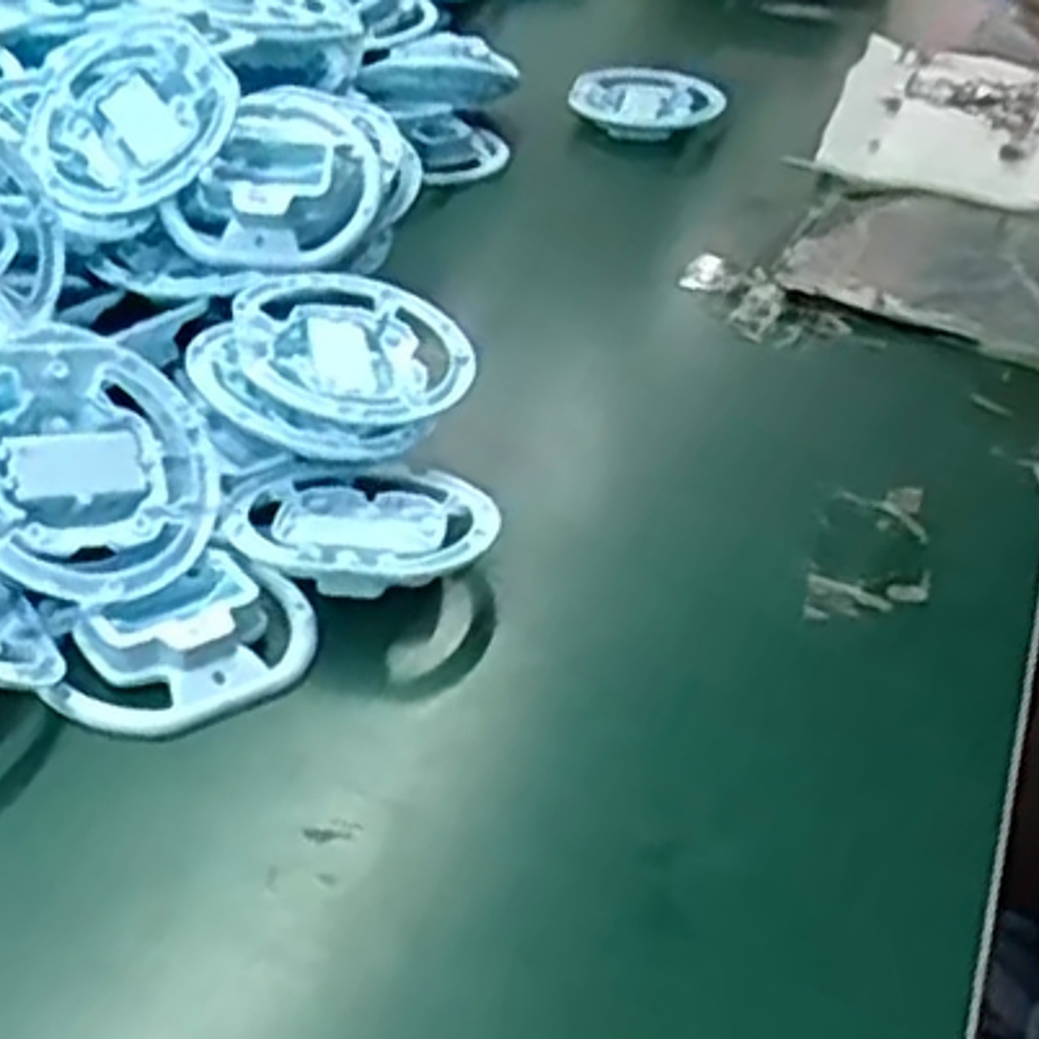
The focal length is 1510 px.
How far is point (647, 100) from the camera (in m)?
0.99
